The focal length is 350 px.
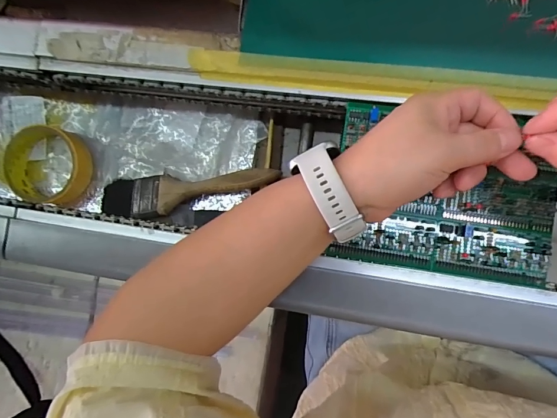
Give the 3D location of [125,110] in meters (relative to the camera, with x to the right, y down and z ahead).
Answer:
(-0.177, -0.115, 0.406)

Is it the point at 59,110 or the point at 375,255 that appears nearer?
the point at 375,255

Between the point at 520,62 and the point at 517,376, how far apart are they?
1.049 feet

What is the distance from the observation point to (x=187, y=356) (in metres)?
0.24

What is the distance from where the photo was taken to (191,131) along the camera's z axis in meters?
0.39

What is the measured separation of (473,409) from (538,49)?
270mm

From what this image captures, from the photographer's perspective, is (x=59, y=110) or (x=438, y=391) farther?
(x=59, y=110)

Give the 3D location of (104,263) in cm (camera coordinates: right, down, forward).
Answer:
(-15.4, 4.8, 30.9)

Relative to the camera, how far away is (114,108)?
0.41 meters

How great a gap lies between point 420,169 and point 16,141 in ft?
1.43

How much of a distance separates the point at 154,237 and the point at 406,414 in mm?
241

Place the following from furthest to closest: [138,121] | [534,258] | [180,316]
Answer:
[138,121] > [534,258] > [180,316]

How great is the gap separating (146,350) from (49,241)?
145mm

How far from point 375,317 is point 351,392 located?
7.1cm

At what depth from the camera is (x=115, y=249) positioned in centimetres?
30.2

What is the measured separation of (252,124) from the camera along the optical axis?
389 millimetres

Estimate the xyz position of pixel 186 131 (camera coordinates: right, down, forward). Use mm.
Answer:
(-101, -85, 386)

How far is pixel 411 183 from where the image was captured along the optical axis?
0.21 m

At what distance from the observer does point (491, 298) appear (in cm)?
25.9

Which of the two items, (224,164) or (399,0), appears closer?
(399,0)

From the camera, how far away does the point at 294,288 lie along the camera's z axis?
285 mm

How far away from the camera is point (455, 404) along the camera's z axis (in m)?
0.26

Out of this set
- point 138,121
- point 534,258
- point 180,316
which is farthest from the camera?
point 138,121
